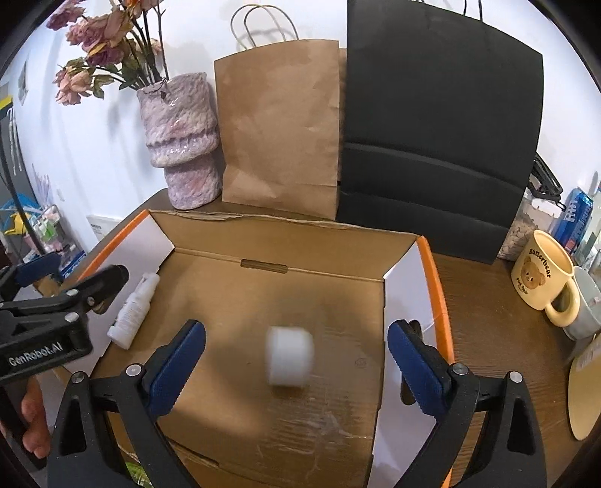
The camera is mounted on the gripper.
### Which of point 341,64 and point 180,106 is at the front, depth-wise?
point 341,64

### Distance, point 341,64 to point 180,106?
23.5 centimetres

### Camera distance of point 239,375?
17.2 centimetres

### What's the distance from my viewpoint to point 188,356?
8.5 centimetres

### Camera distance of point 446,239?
26.3 centimetres

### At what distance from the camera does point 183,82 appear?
23.8 centimetres

